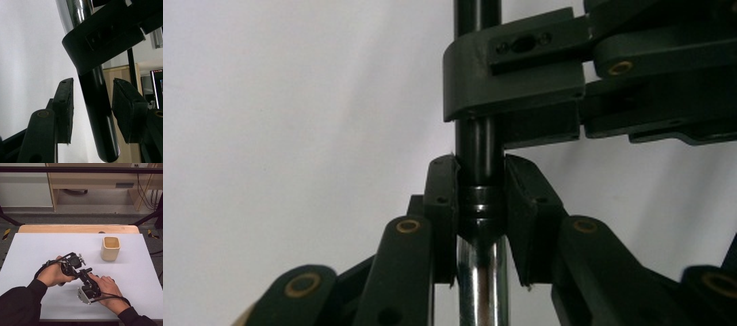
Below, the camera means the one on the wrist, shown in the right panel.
I want to know how far the thin rod at 477,144 is from the camera. Answer in a sentence. The thin rod at 477,144 sits about 3.7 inches away.
Given the point at 391,272 and the point at 290,34, return the one farther from the camera. Tell me briefly. The point at 290,34.
Find the depth of the point at 638,215. Tell me briefly. Somewhere near 7.1 inches.
Say whether the point at 207,278 is located less than 4.4 inches from the camera that shot this. no
What's the 3D distance the point at 391,272 to the thin rod at 477,144? Tell me briefly. Close to 2.0 inches.
Along the viewing direction, how far away is the point at 470,189? Answer in a sentence. Its depth is about 3.7 inches.
Say the depth of the point at 528,306. Answer in a sentence. The camera is 7.2 inches from the point at 528,306.
